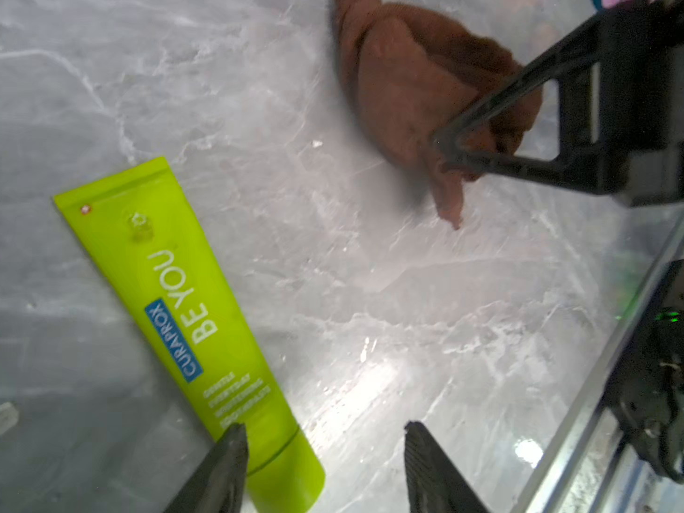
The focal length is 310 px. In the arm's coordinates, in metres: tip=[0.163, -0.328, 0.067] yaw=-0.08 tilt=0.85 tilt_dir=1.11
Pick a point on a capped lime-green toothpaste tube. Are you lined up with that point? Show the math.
Capped lime-green toothpaste tube: at (189, 327)
Where the gripper would land, going straight down: (296, 417)
Offset right in the picture ≈ -0.045 m
Offset up in the picture ≈ 0.033 m
Picture right, in the arm's axes = (cos(yaw), sin(yaw)) = (cos(-0.08), sin(-0.08)) = (0.997, -0.080)
Picture up, in the arm's axes = (-sin(yaw), cos(yaw)) = (0.080, 0.997)
Move = offset right × picture right + offset up × picture up = -0.045 × (0.997, -0.080) + 0.033 × (0.080, 0.997) = (-0.042, 0.037) m
New position = tip + move = (0.163, -0.328) + (-0.042, 0.037) = (0.121, -0.291) m
Length of the move = √((-0.042)² + 0.037²) = 0.056 m
Lined up (within 0.02 m)? 0.056 ≥ 0.02, so no
